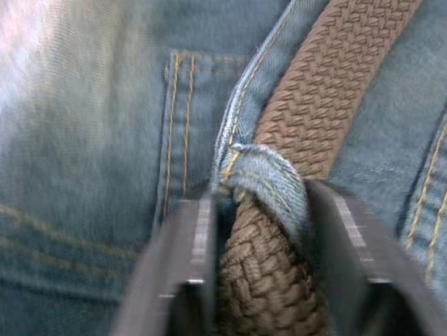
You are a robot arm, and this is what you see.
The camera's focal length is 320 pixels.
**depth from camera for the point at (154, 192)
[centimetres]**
approximately 10.5 centimetres

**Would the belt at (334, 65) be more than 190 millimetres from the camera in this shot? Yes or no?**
no

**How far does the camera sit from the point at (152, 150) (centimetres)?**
approximately 10.7 centimetres

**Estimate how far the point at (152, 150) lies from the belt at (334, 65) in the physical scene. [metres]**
approximately 0.068 metres

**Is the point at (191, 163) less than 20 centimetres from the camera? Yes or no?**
yes

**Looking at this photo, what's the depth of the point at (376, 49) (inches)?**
approximately 4.5 inches

